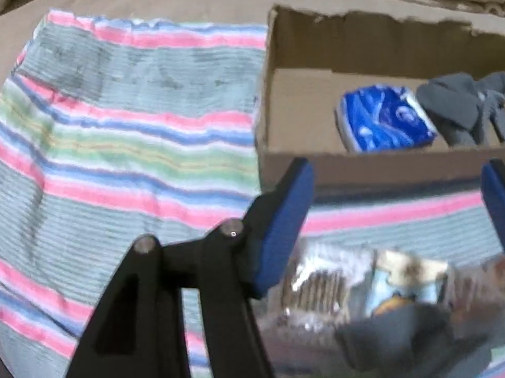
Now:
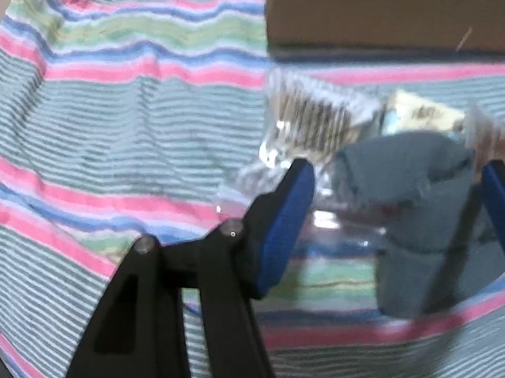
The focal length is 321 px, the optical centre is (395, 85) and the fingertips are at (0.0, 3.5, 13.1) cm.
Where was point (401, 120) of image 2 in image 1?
[390, 277]
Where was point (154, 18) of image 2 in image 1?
[146, 140]
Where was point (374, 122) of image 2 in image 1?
[365, 281]
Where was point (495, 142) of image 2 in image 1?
[472, 299]
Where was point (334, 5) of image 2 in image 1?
[324, 171]
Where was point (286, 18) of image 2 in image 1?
[277, 176]
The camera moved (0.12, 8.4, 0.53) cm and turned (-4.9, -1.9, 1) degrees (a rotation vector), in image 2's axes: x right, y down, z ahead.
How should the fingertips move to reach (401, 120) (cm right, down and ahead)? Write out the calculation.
Match in image 1: (390, 277)
Lens distortion: too large to triangulate
Estimated depth ≈ 17.6 cm
Right of the camera = (x − centre x) × depth / focal length = (401 − 395) × 17.6 / 321 = 0.3 cm
Down from the camera = (y − centre y) × depth / focal length = (120 − 85) × 17.6 / 321 = 1.9 cm
From the fingertips = (right, down, depth) − fingertips = (0.3, 1.9, 17.6) − (0.0, 3.5, 13.1) = (0.3, -1.6, 4.5) cm
If I closed now, would that point be between the fingertips? no
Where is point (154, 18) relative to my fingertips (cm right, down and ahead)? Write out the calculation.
Match in image 1: (146, 140)
Lens distortion: too large to triangulate
Estimated depth ≈ 19.9 cm
Right of the camera ≈ -19.3 cm
Down from the camera ≈ -5.4 cm
From the fingertips = (right, down, depth) − fingertips = (-19.3, -5.4, 19.9) − (0.0, 3.5, 13.1) = (-19.3, -8.9, 6.8) cm
If I closed now, would that point be between the fingertips? no
